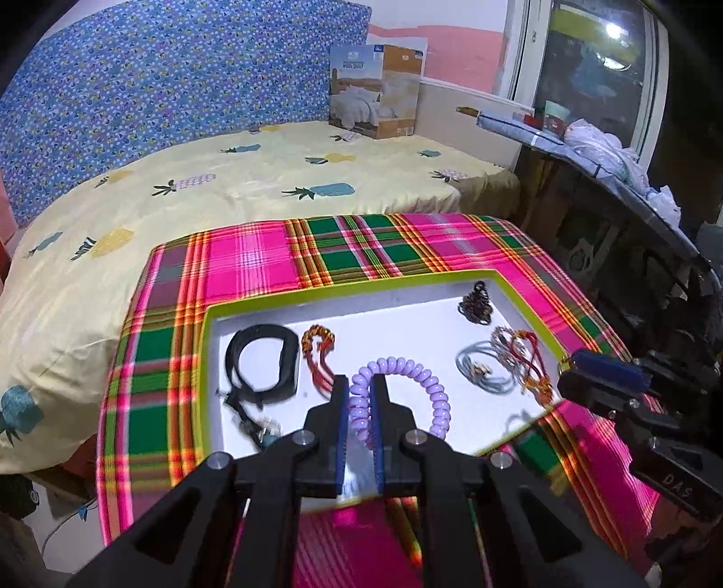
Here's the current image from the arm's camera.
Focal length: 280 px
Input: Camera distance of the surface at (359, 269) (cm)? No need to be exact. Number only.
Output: 29
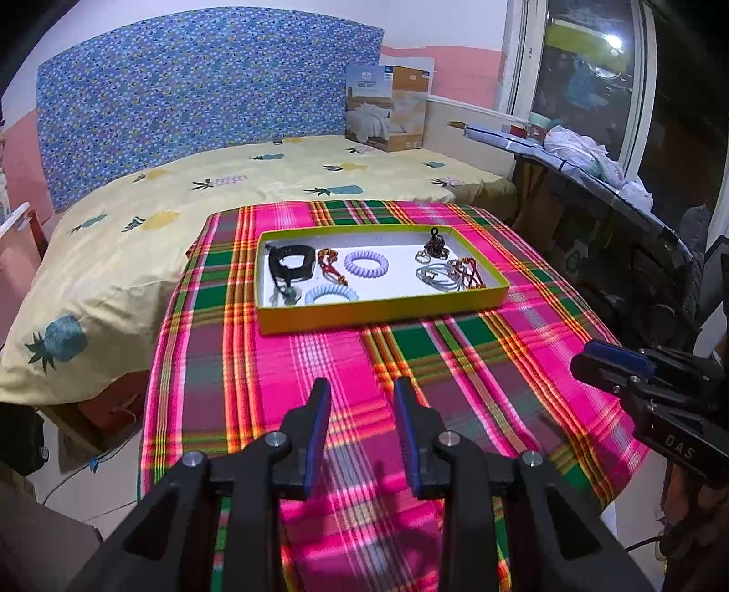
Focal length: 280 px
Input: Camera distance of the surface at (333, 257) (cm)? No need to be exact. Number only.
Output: 34
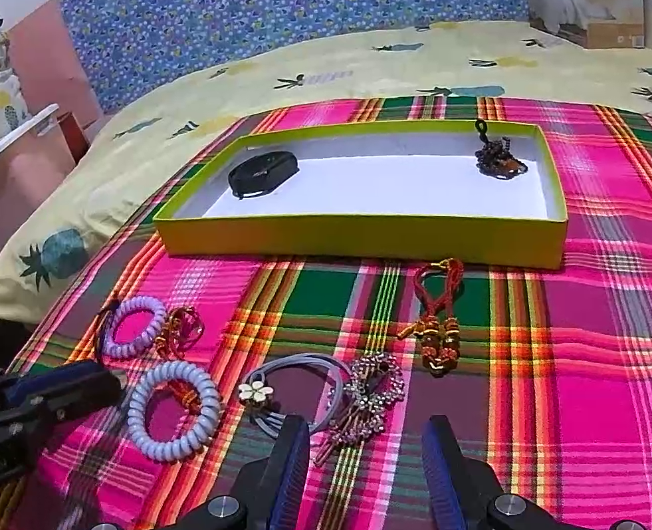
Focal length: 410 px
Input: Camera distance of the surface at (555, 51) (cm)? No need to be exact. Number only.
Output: 97
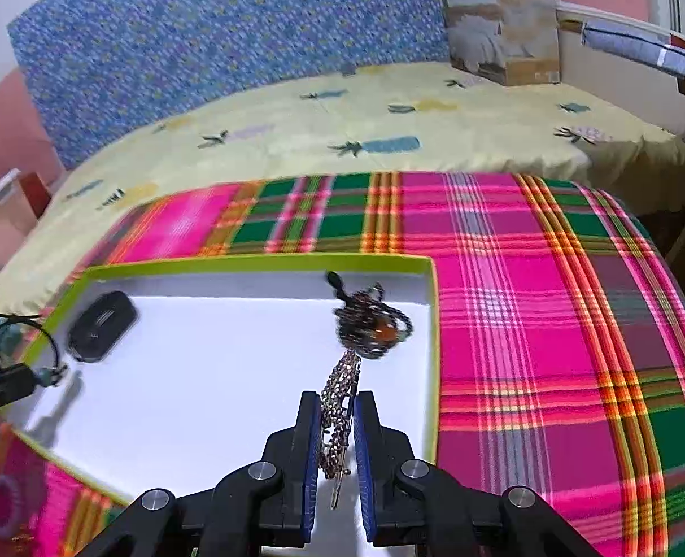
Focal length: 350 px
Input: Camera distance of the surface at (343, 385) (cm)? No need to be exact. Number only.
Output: 13
